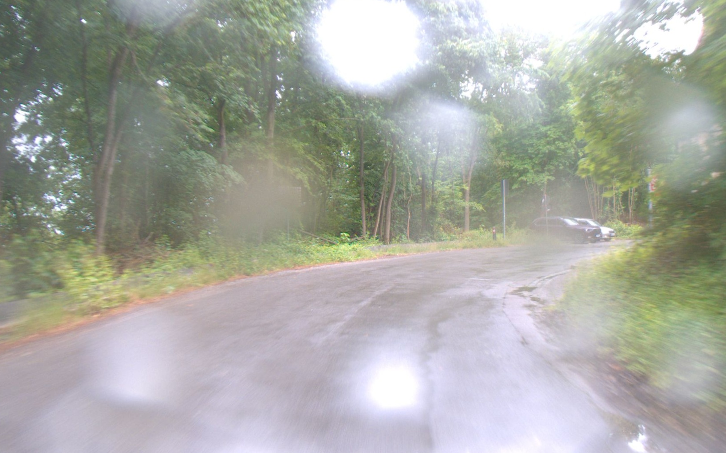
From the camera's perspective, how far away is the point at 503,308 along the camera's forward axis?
12616 mm

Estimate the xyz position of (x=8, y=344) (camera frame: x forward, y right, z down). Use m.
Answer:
(8.29, -4.01, 1.27)

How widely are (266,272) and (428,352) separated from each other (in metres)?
11.2

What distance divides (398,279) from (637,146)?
8248 mm

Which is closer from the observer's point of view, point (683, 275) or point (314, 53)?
point (683, 275)

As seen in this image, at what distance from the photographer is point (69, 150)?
48385 millimetres

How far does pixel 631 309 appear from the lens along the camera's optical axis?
8472 millimetres

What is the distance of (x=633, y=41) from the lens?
11.1 m

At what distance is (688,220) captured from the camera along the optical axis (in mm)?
9356

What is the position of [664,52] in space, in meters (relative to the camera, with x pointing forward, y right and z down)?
(11.03, 4.73, -2.59)

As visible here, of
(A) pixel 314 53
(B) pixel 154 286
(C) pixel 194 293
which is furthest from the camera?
(A) pixel 314 53

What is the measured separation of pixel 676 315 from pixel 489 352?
6.90ft

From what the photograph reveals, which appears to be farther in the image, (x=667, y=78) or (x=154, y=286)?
(x=154, y=286)

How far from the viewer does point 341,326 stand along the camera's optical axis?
10243mm

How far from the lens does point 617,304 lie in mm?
9838

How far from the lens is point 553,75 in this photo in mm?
10770

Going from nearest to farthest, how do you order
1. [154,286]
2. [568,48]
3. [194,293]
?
[568,48] < [154,286] < [194,293]

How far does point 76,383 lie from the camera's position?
21.5 feet

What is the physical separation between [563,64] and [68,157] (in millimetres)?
44397

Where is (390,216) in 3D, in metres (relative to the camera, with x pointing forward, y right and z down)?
(39.12, 1.52, -0.52)

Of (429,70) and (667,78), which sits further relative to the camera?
(429,70)

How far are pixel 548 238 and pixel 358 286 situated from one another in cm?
2704

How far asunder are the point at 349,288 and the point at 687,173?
23.6 feet
